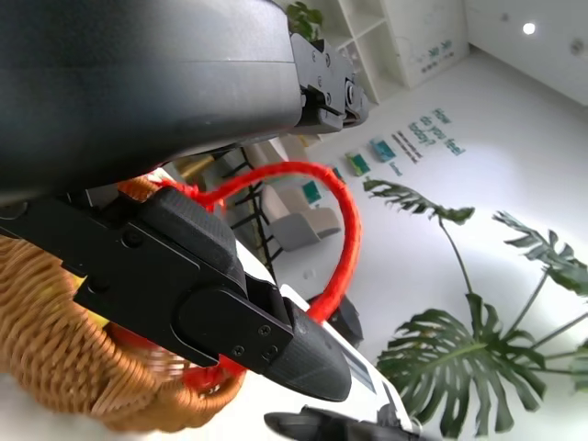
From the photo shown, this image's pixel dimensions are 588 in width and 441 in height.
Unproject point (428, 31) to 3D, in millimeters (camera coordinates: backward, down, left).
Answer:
(-3503, -1834, -1257)

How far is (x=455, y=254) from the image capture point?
266.4cm

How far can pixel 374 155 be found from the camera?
3603mm

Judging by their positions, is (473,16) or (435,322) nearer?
(435,322)

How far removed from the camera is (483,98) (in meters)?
3.299

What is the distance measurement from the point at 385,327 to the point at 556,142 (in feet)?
6.181

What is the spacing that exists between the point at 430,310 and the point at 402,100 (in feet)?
9.369

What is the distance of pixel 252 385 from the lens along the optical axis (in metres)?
0.454

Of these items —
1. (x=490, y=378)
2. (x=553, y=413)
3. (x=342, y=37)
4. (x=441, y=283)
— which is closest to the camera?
(x=490, y=378)

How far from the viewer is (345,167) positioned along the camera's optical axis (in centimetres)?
370.4

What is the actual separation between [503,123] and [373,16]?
1.586m

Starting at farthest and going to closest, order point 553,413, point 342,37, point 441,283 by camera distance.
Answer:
point 342,37 > point 441,283 > point 553,413

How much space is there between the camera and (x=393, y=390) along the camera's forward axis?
4.012ft

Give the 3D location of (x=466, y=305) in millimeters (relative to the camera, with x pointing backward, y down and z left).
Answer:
(-2427, 570, -1121)

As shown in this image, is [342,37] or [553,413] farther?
[342,37]

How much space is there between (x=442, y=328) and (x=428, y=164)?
2010 mm

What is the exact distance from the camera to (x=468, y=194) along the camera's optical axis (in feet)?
9.401

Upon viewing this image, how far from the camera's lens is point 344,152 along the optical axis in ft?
12.551

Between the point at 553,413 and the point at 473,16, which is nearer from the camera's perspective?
the point at 553,413

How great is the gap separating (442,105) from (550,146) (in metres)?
1.100

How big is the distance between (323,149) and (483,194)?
5.849 ft

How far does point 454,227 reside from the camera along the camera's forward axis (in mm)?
2773

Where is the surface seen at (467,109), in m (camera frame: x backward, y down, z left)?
(-3.320, -1.018, -1.543)
